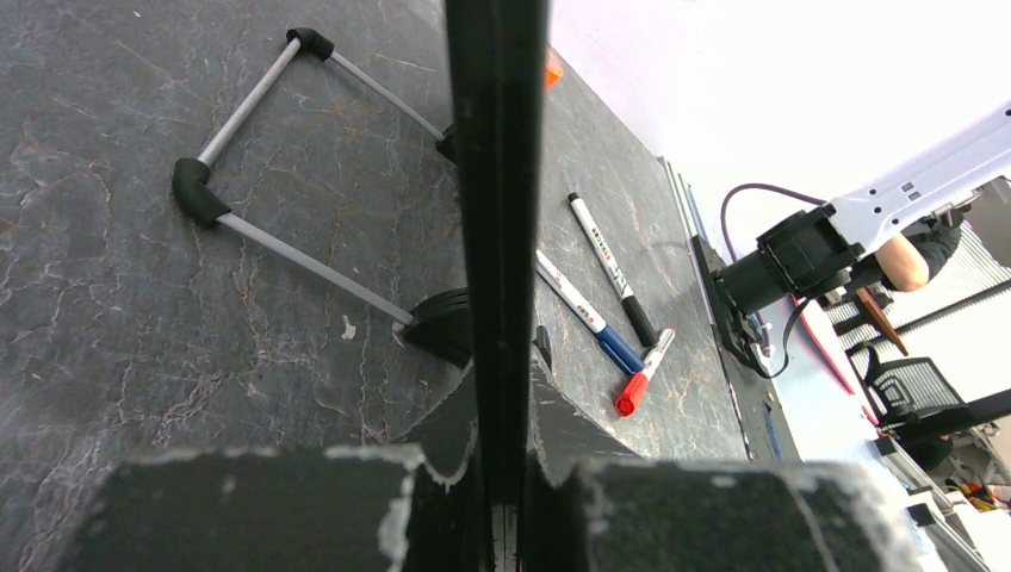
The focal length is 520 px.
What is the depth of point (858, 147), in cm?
81.5
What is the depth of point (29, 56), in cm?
16.8
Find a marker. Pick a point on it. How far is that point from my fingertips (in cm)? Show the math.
Where the fingertips would meet: pixel (506, 352), depth ≈ 14.9 cm
Marker: pixel (633, 310), depth ≈ 39.8 cm
Ahead = object depth − fingertip depth = 39.8 − 14.9 = 24.9 cm
Right of the fingertips ≈ 9.4 cm
Down from the fingertips ≈ -0.1 cm
Total distance = √(ahead² + right² + down²) = √(24.9² + 9.4² + (-0.1)²) = 26.6 cm
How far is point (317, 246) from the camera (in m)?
0.213
